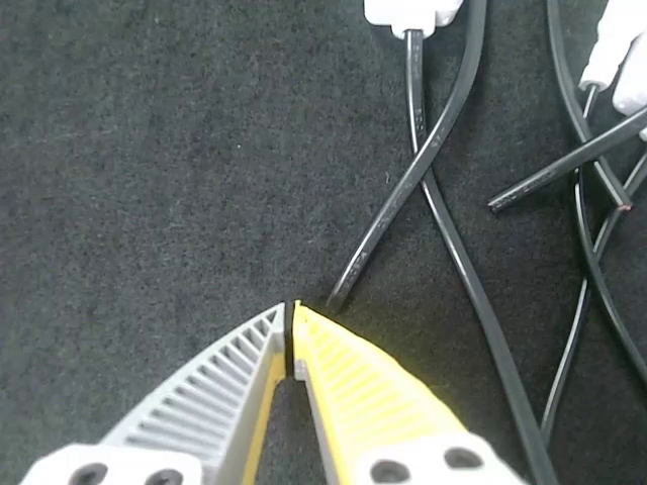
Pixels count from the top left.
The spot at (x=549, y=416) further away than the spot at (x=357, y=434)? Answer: Yes
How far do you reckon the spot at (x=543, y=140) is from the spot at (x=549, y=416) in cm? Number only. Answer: 8.1
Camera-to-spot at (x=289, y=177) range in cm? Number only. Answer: 14.1
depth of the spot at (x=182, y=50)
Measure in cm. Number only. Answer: 14.5
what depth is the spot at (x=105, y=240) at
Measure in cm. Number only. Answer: 14.1
